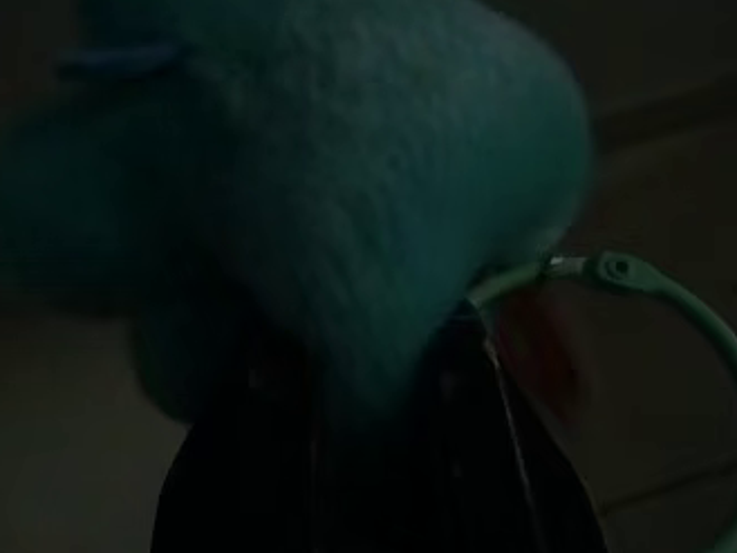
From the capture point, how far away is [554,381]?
72.0cm

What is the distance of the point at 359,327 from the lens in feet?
0.262

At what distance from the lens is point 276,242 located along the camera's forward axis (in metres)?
0.082

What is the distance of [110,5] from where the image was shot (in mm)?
103

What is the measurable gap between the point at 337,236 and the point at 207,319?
0.094 ft

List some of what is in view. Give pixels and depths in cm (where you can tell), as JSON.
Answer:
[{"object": "teal plush keychain", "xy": [285, 171], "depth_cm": 8.2}, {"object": "green ring", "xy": [700, 439]}]

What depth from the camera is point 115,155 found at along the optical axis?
0.097m

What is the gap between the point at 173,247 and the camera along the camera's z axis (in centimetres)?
9.7

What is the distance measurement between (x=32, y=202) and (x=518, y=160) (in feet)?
0.177

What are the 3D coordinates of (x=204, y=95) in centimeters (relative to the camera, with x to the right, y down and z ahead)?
(-1.7, -1.9, 9.1)

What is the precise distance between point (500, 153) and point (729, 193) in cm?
76.5

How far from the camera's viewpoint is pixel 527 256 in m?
0.103

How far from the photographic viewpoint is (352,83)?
0.283ft

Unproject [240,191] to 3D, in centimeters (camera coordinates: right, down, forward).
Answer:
(-1.2, -0.8, 8.5)

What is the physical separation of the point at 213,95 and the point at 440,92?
23mm
